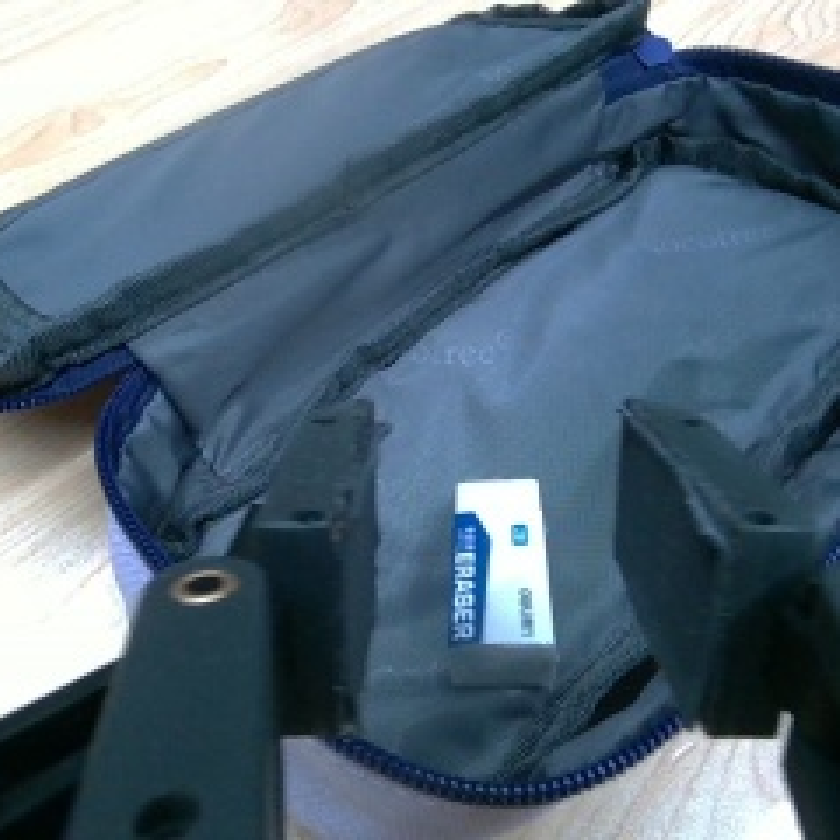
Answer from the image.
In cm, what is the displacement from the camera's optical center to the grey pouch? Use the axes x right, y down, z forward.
(3.4, -5.9, 22.1)

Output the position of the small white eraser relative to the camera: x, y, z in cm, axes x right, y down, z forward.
(1.4, 3.9, 13.2)

